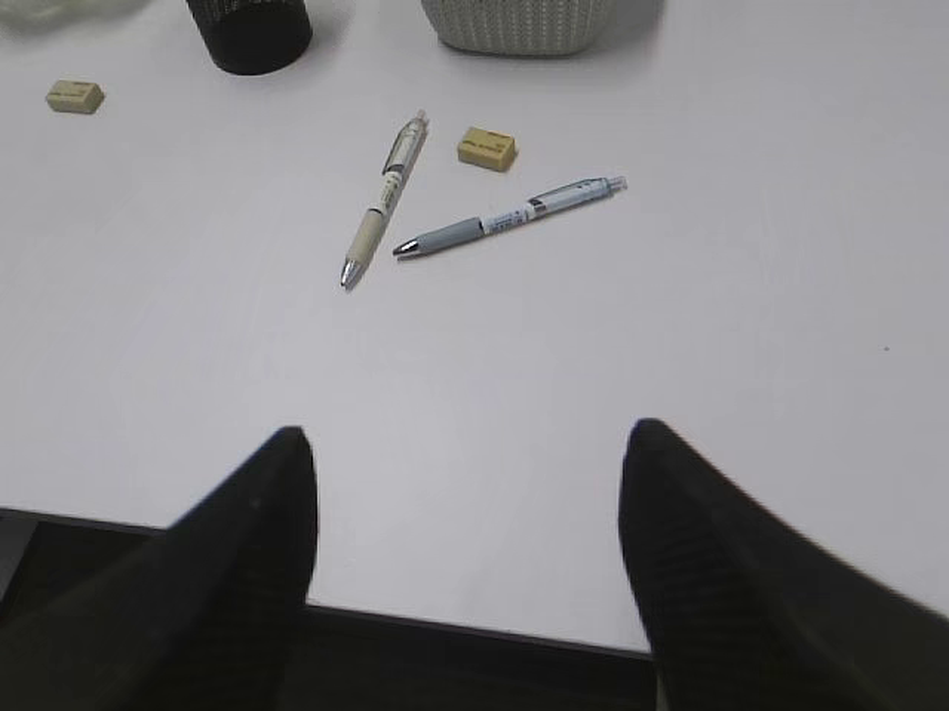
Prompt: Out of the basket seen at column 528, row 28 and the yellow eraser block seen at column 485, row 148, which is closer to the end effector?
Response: The yellow eraser block

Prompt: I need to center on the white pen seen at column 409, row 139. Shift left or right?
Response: Left

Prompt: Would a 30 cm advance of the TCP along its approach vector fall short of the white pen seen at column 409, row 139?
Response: Yes

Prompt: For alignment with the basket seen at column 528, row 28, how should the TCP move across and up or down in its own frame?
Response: 4.7 cm right, then 5.3 cm up

